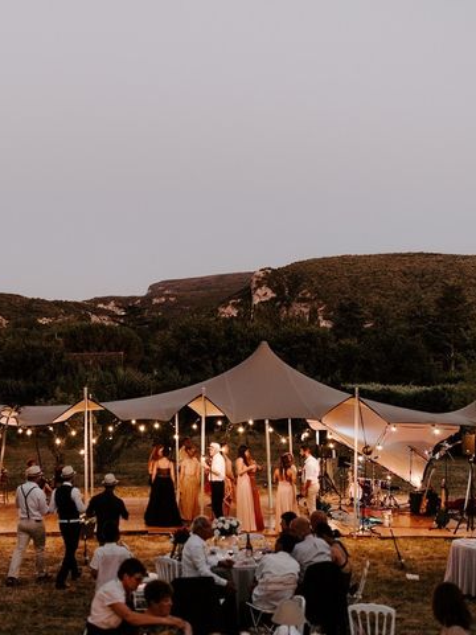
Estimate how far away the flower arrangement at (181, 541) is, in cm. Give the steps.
Edge pixels: (184, 527), (172, 558)
Physical size ≈ 32.0 cm
Size in pixels = √((184 - 172)² + (558 - 527)²) = 33 px
Focal length ≈ 910 px
Distance from the camera = focal length · physical size / size in pixels = 910 · 32.0 / 33 = 882.4 cm
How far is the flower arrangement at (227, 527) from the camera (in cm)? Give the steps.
Edge pixels: (212, 526), (239, 526)
Physical size ≈ 29.0 cm
Size in pixels = 239 - 212 = 27 px
Distance from the camera = focal length · physical size / size in pixels = 910 · 29.0 / 27 = 977.4 cm
